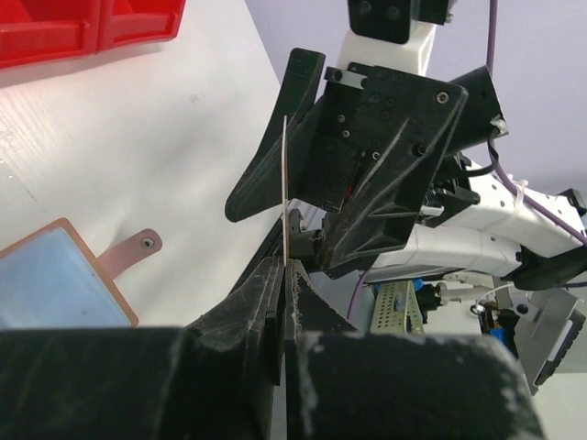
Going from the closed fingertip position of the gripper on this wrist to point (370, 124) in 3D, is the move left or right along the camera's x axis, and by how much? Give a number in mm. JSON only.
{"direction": "right", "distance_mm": 50}

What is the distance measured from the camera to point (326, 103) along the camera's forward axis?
23.3 cm

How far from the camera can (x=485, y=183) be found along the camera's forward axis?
352mm

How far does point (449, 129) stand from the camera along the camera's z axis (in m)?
0.191

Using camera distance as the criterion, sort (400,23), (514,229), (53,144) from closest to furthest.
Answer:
(400,23), (53,144), (514,229)

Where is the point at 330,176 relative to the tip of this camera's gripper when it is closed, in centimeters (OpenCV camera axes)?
(2.8, -4.6, 9.3)

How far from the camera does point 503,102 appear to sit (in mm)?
614

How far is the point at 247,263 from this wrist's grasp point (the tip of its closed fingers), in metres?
0.322

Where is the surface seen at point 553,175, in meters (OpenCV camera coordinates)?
(0.480, -0.084, 0.661)

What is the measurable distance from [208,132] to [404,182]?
0.307m

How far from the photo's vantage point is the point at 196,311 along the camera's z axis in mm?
367

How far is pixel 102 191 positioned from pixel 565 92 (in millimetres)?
696

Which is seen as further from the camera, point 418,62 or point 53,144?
point 53,144

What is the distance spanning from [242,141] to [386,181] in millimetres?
365

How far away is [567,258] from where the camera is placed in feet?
1.304

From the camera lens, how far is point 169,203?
364 millimetres

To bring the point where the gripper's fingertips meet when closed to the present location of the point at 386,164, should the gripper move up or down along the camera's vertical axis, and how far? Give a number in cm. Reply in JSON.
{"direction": "up", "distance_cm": 4.6}

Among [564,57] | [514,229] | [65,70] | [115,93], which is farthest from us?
[564,57]

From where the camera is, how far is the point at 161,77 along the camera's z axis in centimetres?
39.3

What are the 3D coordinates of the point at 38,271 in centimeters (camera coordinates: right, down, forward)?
(-17.2, 3.4, 23.7)

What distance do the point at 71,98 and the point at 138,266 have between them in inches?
5.87

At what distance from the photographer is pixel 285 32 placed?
0.670 metres

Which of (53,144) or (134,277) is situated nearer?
(53,144)

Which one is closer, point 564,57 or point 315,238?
point 315,238

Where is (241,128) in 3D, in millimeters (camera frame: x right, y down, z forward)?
(-78, -133, 520)

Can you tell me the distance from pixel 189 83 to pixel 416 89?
0.316 m

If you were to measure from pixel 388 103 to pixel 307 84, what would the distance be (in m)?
0.049
